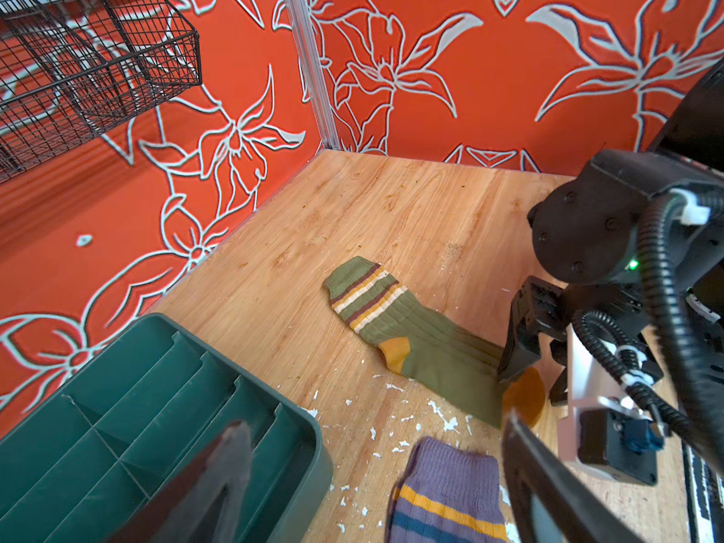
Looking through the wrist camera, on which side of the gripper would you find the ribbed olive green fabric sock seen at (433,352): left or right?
right
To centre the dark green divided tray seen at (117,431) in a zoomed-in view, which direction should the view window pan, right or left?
left
